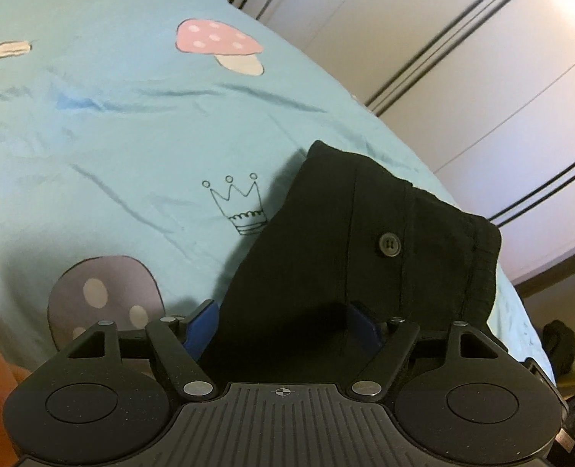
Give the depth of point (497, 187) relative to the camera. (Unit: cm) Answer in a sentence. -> From where the picture was taken, point (497, 187) is about 107 centimeters away.
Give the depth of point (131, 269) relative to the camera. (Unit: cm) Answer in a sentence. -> From where the picture was taken, point (131, 269) is about 16 centimeters away.
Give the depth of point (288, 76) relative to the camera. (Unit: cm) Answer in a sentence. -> From where the picture was taken, point (288, 76) is about 36 centimeters away.
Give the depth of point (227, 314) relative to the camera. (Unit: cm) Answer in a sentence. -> From where the picture was taken, point (227, 314) is about 15 centimeters away.
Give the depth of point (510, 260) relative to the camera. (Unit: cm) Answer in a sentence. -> From where the picture was taken, point (510, 260) is about 123 centimeters away.
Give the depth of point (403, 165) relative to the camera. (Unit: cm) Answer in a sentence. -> From where the picture was taken, point (403, 165) is about 42 centimeters away.
